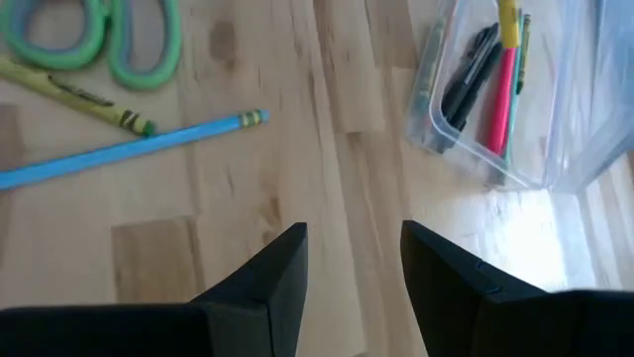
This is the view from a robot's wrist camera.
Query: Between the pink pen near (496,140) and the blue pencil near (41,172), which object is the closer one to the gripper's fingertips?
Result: blue pencil
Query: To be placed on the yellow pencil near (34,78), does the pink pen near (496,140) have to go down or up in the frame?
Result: up
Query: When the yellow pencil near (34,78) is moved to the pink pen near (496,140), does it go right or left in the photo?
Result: right
